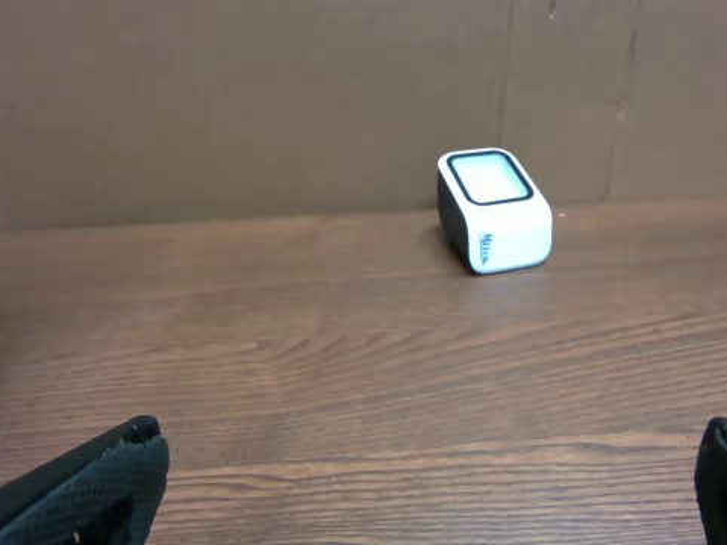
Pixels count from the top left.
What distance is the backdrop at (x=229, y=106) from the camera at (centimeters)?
57.6 centimeters

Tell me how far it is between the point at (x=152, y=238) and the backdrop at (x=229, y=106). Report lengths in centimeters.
17.5 centimeters

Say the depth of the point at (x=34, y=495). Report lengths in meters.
0.069 meters

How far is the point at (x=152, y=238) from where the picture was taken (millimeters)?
592 millimeters

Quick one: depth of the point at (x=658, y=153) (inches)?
23.0 inches

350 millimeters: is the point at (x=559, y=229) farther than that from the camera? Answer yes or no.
Yes

